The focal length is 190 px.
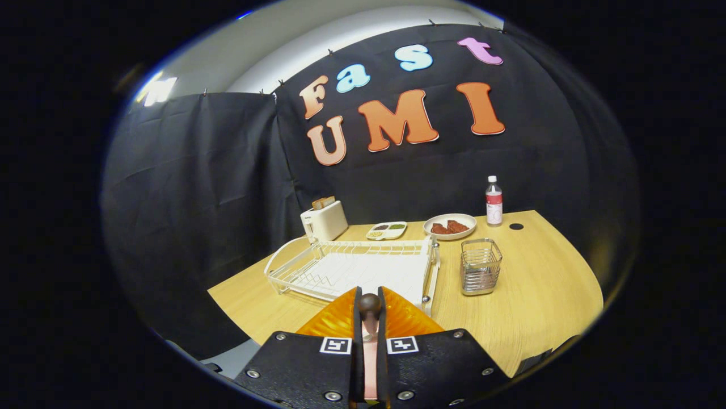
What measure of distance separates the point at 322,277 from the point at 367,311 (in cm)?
43.3

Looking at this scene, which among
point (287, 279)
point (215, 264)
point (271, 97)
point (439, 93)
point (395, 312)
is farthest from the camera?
point (271, 97)

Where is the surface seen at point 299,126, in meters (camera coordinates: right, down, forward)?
(-0.425, -0.600, 0.968)

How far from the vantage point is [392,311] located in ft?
0.330

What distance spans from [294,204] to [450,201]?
905mm

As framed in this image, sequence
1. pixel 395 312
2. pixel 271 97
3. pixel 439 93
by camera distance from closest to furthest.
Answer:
pixel 395 312 → pixel 439 93 → pixel 271 97

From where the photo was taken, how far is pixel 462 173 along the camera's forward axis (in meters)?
0.687

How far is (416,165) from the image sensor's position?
30.17 inches

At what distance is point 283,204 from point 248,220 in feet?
0.827

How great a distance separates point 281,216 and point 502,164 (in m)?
1.217

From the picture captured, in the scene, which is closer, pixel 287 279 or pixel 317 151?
pixel 287 279

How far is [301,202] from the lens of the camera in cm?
115.6

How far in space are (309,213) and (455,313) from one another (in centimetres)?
63.5

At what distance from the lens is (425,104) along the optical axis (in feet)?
2.084

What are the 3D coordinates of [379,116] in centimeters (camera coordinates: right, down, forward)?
(4.6, -50.4, 74.8)

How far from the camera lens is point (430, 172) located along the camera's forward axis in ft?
2.460

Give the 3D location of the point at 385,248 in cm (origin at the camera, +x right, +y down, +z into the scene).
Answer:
(5.3, 13.7, 59.7)

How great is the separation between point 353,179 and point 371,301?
34.56 inches

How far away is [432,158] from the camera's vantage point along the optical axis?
0.724m

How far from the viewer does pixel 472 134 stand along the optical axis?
0.604m

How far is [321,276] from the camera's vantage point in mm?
492

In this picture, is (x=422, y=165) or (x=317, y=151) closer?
(x=422, y=165)

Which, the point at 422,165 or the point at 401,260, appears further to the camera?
the point at 422,165
